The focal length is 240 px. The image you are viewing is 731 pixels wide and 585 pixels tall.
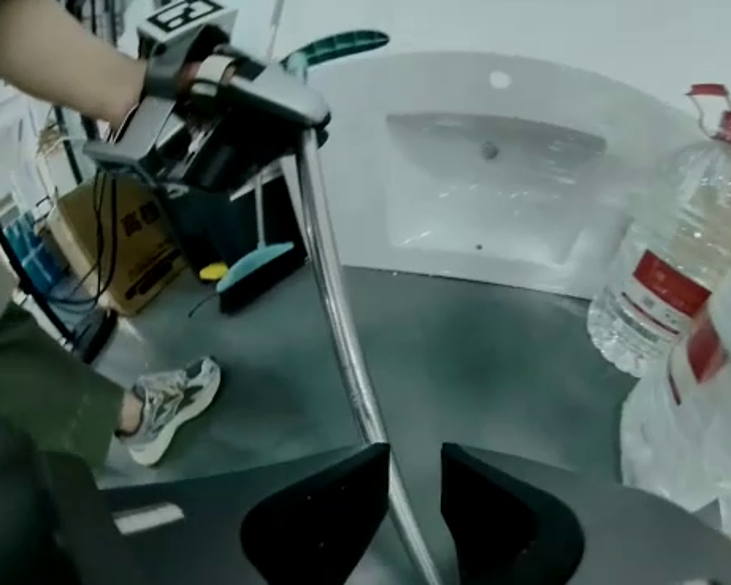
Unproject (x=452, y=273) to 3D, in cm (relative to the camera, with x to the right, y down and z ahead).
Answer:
(23.3, -5.6, 62.0)

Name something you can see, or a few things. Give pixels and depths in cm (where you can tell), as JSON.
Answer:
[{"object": "white basin", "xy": [492, 170], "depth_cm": 43.9}, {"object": "pole", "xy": [343, 313]}]

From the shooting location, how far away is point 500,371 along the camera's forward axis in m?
0.387

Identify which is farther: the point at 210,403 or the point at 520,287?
the point at 520,287

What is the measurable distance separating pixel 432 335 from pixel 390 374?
0.128m

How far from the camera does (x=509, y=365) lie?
392mm

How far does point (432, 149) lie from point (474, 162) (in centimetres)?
9.4

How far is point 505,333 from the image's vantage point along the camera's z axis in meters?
0.451

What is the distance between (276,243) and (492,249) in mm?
608

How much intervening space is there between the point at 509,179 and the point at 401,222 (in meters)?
0.273

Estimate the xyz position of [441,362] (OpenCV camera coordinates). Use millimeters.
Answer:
(146, 135, 434)

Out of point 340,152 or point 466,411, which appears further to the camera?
point 340,152

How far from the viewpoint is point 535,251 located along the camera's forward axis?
492 mm

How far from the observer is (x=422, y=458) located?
306 millimetres

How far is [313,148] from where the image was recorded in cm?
17.0

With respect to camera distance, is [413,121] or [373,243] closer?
[413,121]

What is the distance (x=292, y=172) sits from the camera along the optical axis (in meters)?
0.621

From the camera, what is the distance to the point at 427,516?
0.239m
